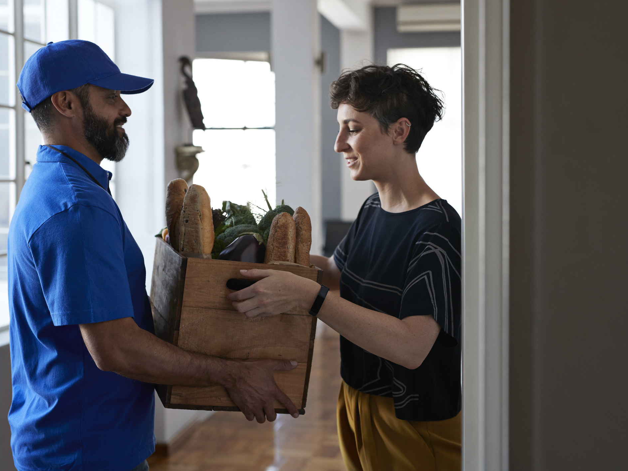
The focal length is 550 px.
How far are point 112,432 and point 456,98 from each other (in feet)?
22.9

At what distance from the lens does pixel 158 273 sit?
1424mm

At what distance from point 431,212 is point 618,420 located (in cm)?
70

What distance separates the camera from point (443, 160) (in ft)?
24.3

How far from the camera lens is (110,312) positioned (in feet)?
3.71

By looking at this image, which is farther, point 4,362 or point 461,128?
point 4,362

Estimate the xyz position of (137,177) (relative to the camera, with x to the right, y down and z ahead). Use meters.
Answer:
(-1.05, -0.35, 3.26)

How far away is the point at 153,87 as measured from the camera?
3.14 m

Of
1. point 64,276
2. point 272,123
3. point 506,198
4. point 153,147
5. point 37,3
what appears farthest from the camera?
point 272,123

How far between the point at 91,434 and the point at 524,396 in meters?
0.95

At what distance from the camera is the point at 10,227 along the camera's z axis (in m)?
1.26

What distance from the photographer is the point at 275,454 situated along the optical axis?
10.1 feet

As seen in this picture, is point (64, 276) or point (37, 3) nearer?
point (64, 276)

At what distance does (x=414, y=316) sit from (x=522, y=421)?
18.9 inches

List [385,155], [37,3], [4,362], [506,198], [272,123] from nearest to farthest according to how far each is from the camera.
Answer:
1. [506,198]
2. [385,155]
3. [4,362]
4. [37,3]
5. [272,123]

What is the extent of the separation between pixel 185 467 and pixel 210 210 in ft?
7.15

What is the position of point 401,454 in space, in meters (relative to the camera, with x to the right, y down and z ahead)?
(0.22, 0.56, 1.38)

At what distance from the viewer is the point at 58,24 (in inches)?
110

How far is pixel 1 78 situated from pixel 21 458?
67.8 inches

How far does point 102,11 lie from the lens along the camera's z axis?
316 cm

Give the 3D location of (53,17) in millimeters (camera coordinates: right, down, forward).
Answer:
(-1316, -1103, 2770)

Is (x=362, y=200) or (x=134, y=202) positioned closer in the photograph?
(x=134, y=202)

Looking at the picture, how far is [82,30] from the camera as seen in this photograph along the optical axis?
3045 millimetres
